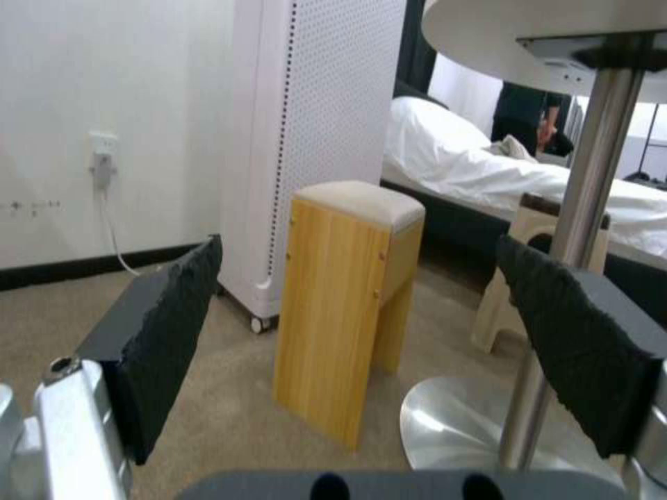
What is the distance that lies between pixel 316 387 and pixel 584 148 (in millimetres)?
662

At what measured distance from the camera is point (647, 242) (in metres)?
1.453

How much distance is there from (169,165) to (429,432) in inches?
47.66

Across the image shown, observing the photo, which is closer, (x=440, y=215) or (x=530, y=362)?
(x=530, y=362)

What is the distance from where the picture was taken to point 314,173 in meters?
1.101

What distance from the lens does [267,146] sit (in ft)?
3.309

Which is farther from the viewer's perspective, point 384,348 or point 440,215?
point 440,215

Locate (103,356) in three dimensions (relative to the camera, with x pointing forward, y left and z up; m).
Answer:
(0.071, 0.049, -0.017)

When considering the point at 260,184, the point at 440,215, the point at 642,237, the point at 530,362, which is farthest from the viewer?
the point at 440,215

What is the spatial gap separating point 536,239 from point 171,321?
145.5 centimetres

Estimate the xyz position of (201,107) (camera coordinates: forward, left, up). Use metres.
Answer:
(1.421, 0.564, 0.454)

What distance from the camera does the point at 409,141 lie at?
7.037 feet

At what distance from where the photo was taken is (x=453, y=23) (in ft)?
2.150

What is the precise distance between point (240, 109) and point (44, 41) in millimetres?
584

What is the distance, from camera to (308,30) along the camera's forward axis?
3.113 feet

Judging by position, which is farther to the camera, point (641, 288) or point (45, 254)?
point (641, 288)

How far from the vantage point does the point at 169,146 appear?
1352 mm

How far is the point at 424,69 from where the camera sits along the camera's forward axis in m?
2.836

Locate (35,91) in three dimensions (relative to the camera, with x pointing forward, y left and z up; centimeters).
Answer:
(100.9, 90.0, 36.1)

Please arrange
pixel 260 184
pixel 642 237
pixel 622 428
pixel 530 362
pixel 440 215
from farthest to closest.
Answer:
pixel 440 215, pixel 642 237, pixel 260 184, pixel 530 362, pixel 622 428

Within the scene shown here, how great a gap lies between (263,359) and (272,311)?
0.465 feet

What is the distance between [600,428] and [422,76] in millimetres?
3054

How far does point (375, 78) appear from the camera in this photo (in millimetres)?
1205
